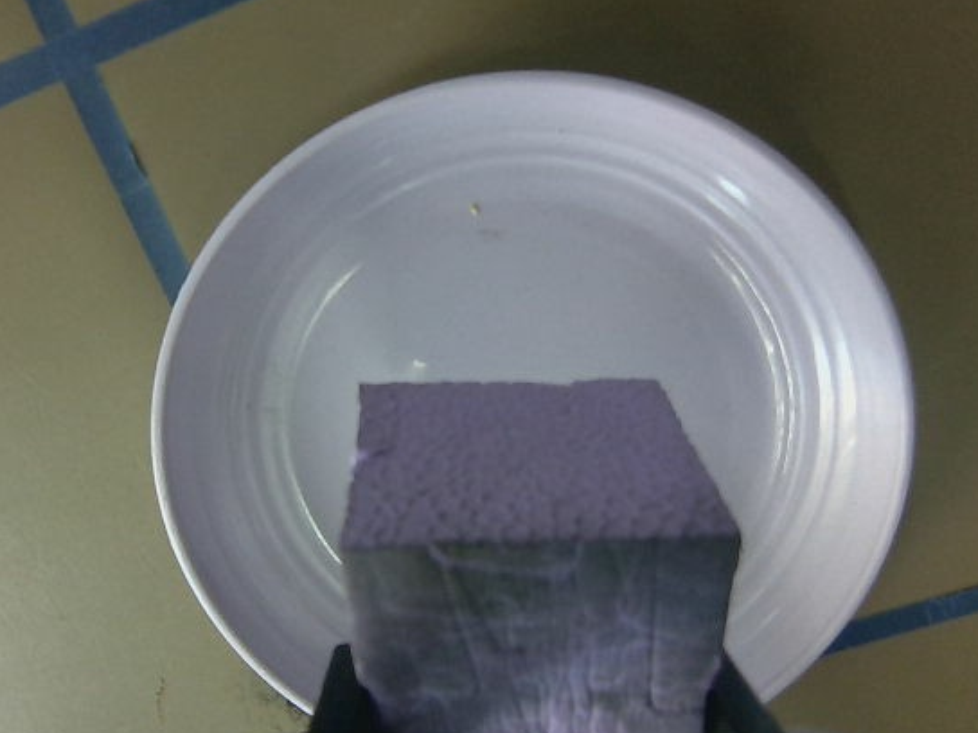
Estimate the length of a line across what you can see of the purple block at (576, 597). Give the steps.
Physical size ~ 5.5 cm
Edge pixels: (349, 597), (729, 597)
Size in the image = 729 - 349 = 380 px
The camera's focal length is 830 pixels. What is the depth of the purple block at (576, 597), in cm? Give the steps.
Distance = focal length * physical size / size in the image = 830 * 5.5 / 380 = 12.0 cm
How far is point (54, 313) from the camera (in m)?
0.239
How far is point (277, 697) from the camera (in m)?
0.276
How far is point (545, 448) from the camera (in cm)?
13.4
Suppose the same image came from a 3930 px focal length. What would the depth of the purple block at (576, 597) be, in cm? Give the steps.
Distance = focal length * physical size / size in the image = 3930 * 5.5 / 380 = 56.9 cm
